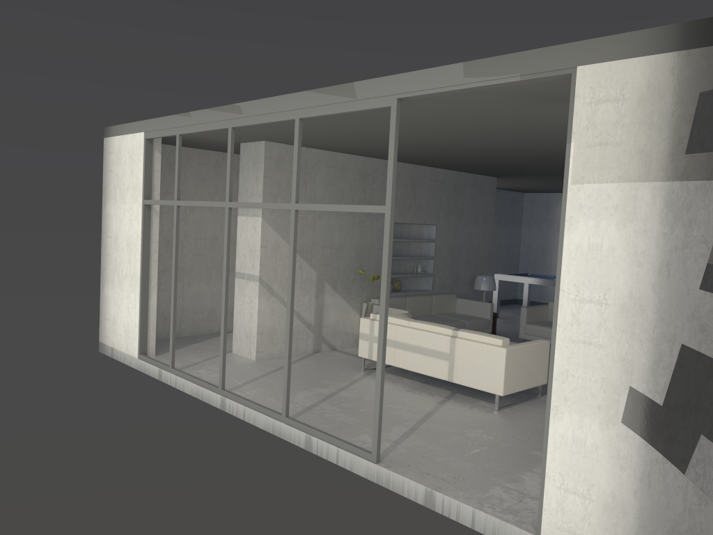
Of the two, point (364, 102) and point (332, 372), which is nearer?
point (364, 102)

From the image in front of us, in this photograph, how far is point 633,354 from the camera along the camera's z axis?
2973 millimetres

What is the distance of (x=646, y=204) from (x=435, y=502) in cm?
219

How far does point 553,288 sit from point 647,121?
10.9m

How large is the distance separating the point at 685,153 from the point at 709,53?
436mm

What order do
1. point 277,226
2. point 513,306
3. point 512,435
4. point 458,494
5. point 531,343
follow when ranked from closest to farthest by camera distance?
point 458,494, point 512,435, point 531,343, point 277,226, point 513,306

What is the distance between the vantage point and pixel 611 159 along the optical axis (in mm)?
3038

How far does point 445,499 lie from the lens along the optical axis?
380 centimetres

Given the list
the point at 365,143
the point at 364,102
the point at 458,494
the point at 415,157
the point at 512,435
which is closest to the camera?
the point at 458,494

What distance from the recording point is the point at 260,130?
6115 millimetres

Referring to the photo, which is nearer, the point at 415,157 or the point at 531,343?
the point at 531,343

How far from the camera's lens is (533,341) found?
595 cm

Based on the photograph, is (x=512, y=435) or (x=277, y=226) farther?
(x=277, y=226)

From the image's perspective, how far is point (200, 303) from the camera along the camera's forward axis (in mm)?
8378

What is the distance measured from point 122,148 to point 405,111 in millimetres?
3932

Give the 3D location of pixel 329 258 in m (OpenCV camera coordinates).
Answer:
(-0.34, -0.12, 7.75)

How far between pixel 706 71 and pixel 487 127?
2541mm

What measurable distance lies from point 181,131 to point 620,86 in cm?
438

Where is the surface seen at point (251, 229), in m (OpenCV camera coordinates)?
(-1.22, -0.44, 7.13)

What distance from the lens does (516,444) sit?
4.79 m

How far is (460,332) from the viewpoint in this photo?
5.97m

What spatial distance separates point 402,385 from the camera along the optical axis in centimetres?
635

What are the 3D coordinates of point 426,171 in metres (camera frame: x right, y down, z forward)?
(1.01, -1.38, 8.89)
